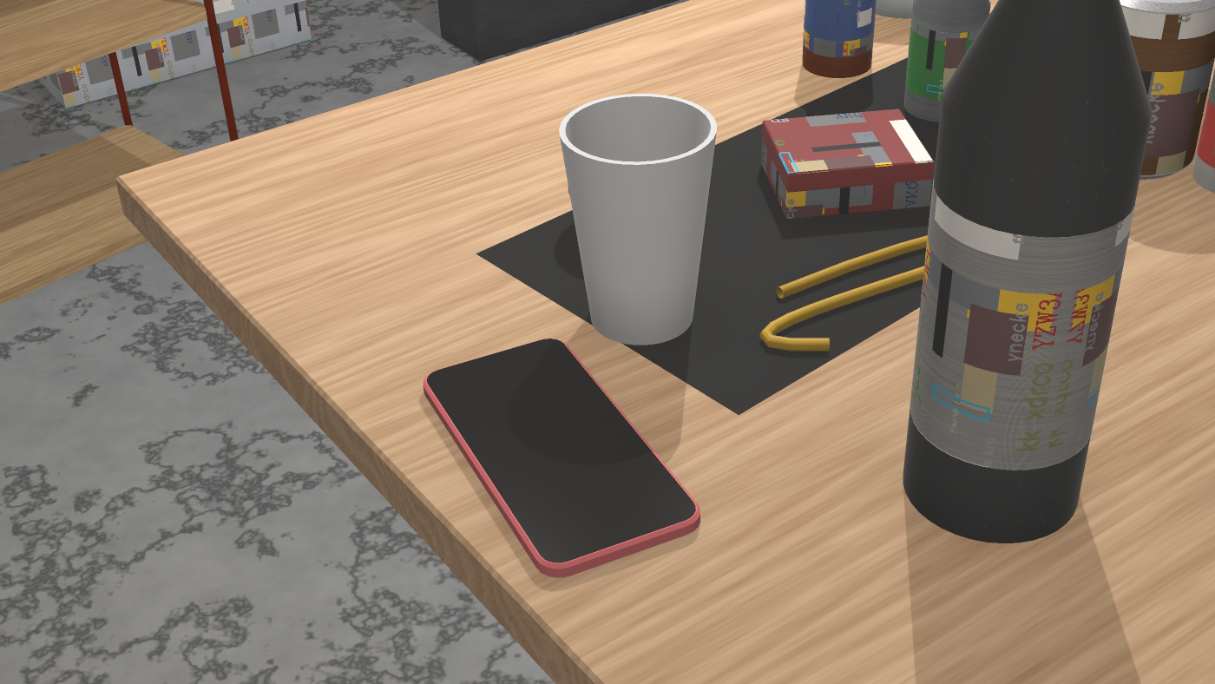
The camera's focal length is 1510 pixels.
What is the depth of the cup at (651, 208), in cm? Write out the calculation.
True size ≈ 12.5 cm
Edge pixels: (632, 94), (673, 338)
Apparent size = sqrt((673 - 632)^2 + (338 - 94)^2) = 247 px
Distance from the camera = focal length * true size / apparent size = 1510 * 12.5 / 247 = 76.4 cm
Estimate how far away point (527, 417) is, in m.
0.71
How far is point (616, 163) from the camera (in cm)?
69.8
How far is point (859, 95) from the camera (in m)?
1.00
